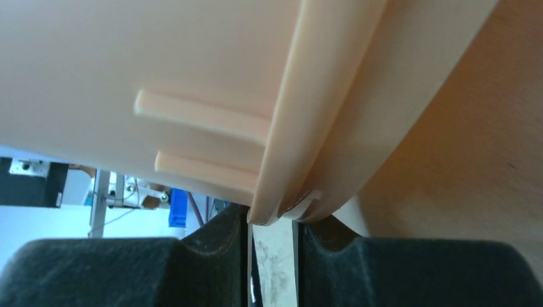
Give the 3D distance separating the point at (x=517, y=222) and the point at (x=445, y=84).

Close to 51 mm.

camera distance: the point at (x=517, y=222) less than the point at (x=430, y=211)?

yep

The point at (x=46, y=176) farther than the point at (x=445, y=84) by?

About 1061 mm further away.

Find the depth of the point at (x=488, y=142).

84 mm from the camera.

Under 40 mm from the camera, the point at (x=476, y=205)?

nope

distance from camera to the point at (x=289, y=148)?

Looks like 70 mm.

Give an estimate of the distance between the point at (x=488, y=142) and the point at (x=430, y=211).

I'd say 31 mm.

